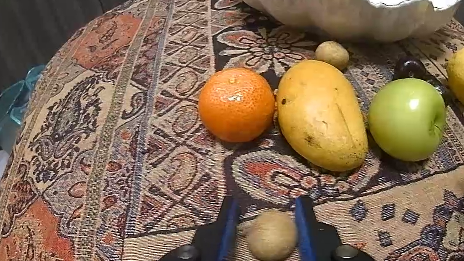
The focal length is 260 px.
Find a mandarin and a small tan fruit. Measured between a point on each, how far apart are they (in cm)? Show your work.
Mandarin: at (237, 104), depth ≈ 13.6 cm
Small tan fruit: at (272, 234), depth ≈ 10.4 cm
Difference in the image plane ≈ 6.1 cm
Depth difference = 13.6 − 10.4 = 3.2 cm
Straight-line distance = √(difference in the image plane² + depth difference²) = √(6.1² + 3.2²) = 6.9 cm
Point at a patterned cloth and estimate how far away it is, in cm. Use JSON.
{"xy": [115, 172], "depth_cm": 14.1}
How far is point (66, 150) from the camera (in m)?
0.151
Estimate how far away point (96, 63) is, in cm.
22.3
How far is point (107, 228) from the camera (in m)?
0.118
